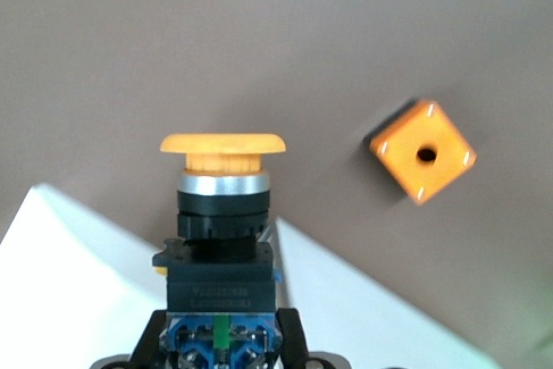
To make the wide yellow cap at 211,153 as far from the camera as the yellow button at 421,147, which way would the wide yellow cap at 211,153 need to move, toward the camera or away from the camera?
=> away from the camera
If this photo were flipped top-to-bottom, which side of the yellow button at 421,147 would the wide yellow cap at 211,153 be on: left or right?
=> left
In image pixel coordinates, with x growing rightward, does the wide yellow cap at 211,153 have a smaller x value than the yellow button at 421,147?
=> yes
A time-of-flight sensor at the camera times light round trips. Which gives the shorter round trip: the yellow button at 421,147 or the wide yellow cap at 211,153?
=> the wide yellow cap
